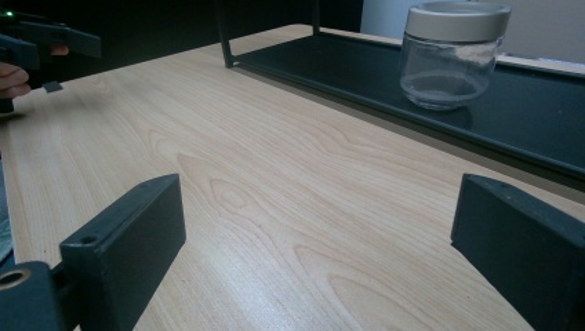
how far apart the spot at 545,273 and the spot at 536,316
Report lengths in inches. About 0.5 inches.
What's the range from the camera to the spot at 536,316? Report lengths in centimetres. About 6.6 centimetres.
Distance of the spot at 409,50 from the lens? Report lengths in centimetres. About 26.7 centimetres.
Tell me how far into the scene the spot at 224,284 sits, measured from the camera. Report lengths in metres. About 0.165 metres.
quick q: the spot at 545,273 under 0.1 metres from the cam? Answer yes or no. Yes.
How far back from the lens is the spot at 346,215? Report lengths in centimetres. About 20.1 centimetres.
